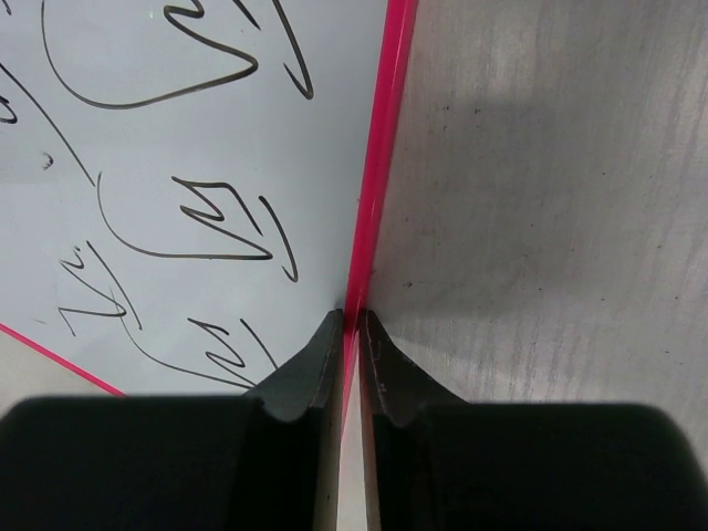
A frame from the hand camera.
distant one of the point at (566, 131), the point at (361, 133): The point at (361, 133)
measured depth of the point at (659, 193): 10.2 cm
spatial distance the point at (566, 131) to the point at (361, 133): 5.7 cm
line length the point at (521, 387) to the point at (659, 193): 7.1 cm
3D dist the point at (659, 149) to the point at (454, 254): 5.7 cm
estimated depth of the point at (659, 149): 9.8 cm
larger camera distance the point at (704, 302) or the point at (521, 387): The point at (521, 387)
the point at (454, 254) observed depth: 13.0 cm
